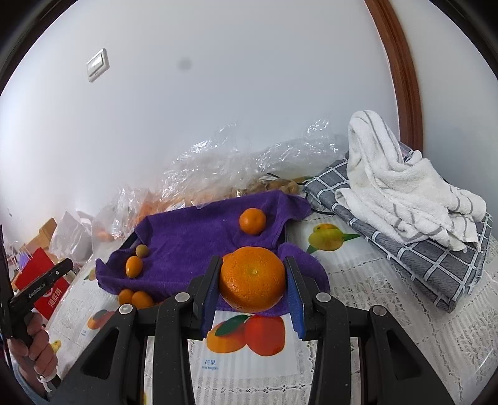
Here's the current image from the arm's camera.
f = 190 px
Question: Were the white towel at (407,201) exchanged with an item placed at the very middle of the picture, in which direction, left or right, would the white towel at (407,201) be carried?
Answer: left

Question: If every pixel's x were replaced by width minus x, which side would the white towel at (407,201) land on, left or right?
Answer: left

